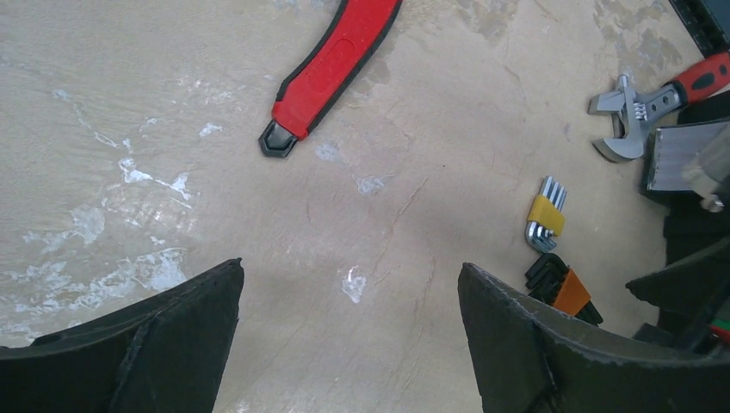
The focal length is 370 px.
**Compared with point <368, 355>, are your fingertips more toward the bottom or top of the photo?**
The fingertips are closer to the top edge than point <368, 355>.

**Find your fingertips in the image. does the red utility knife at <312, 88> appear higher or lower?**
The red utility knife at <312, 88> is higher in the image.

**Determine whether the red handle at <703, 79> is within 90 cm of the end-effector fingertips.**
Yes

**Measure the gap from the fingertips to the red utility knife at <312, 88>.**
Around 0.132 m, I'd say.

